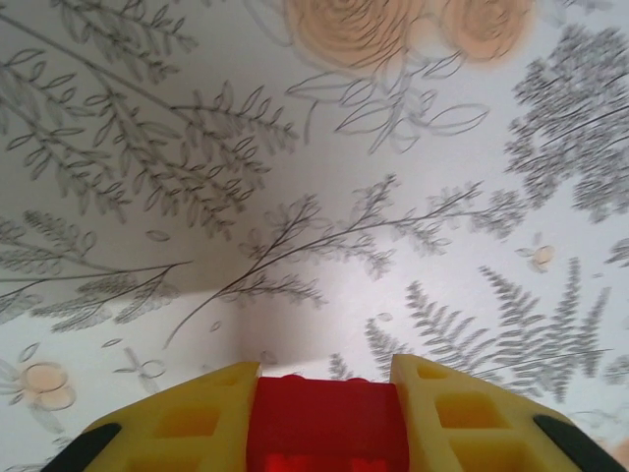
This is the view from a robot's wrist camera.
[INFO] the point at (502, 135) z-depth: 4.9 inches
[INFO] sensor-to-point at (225, 227) distance: 4.4 inches
[INFO] viewer distance to the point at (9, 214): 3.7 inches
